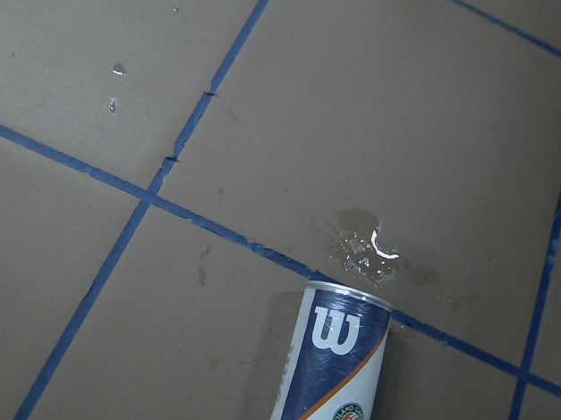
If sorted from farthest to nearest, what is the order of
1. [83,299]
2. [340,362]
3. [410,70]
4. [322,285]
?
[410,70]
[83,299]
[322,285]
[340,362]

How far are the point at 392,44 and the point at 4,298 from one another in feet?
1.53

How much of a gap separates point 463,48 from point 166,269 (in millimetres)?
422

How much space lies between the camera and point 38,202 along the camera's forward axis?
1.216ft

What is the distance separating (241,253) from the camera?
0.39 metres

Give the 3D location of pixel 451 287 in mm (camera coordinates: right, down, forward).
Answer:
(168, 76, 409)

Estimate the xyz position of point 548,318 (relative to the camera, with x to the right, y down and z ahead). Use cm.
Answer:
(26.9, 10.9, 41.5)

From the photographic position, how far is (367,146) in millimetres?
438

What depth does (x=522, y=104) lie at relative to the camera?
0.48 meters

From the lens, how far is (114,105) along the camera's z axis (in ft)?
1.33

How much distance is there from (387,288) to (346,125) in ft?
0.57

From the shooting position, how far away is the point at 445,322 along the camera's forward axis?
398mm

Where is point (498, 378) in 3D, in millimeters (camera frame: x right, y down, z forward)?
(206, 159, 390)

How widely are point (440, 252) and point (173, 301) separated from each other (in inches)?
10.34

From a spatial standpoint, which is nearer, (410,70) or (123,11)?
(123,11)

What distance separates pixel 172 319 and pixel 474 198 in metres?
0.33

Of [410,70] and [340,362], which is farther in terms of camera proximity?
[410,70]

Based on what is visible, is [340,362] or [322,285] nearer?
[340,362]

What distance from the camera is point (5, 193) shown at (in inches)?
14.51

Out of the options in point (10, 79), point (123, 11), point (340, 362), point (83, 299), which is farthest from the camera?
point (123, 11)

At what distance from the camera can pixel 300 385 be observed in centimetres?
30.5

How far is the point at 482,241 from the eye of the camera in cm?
42.7

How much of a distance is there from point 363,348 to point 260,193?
0.17 m
